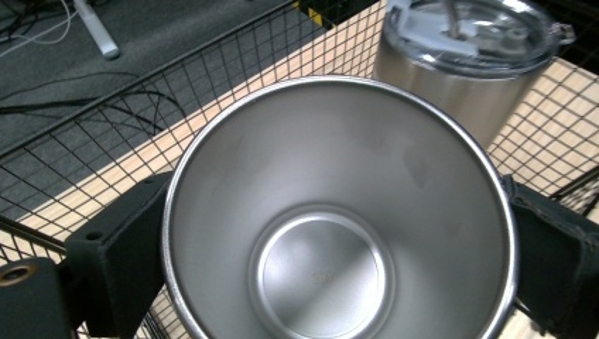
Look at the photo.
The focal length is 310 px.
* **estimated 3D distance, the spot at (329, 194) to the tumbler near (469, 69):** 9.1 cm.
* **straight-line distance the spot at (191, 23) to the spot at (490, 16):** 160.9 cm.
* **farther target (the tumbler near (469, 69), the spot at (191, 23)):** The spot at (191, 23).
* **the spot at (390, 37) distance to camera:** 16.3 cm.
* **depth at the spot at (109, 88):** 127.9 cm.
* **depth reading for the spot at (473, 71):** 14.1 cm.
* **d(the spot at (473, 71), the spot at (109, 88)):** 146.8 cm.
